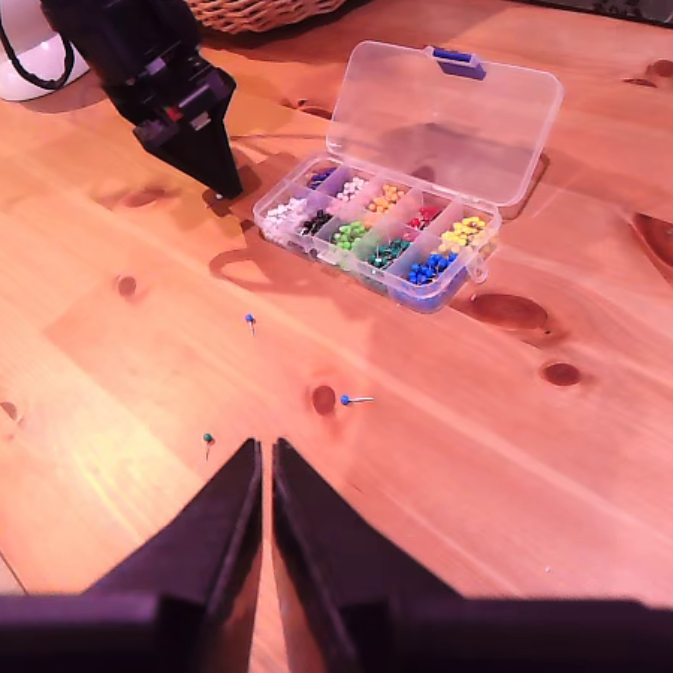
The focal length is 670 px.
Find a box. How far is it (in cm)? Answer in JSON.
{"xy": [449, 127], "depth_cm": 40.4}
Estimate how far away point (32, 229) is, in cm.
48.8
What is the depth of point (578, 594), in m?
0.23
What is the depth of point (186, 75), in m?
0.35
